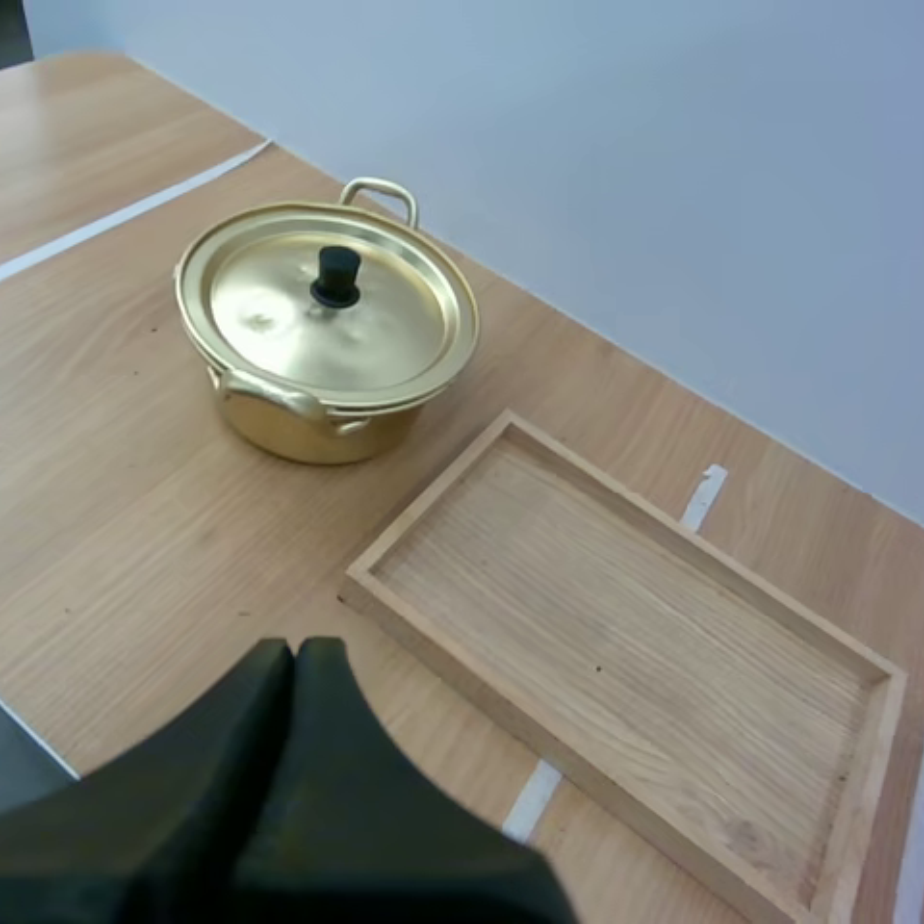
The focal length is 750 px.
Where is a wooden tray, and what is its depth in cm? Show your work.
Pixel: (701, 703)
Opposite edges: (426, 492), (869, 828)
Apparent span = sqrt((869 - 426)^2 + (828 - 492)^2) = 556 px
Actual span ≈ 26.0 cm
Depth = focal length * actual span / apparent span = 750 * 26.0 / 556 = 35.1 cm
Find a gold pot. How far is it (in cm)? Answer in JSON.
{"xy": [330, 318], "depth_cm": 40.2}
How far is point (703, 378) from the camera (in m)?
0.535
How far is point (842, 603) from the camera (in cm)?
44.4
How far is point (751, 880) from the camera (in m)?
0.311
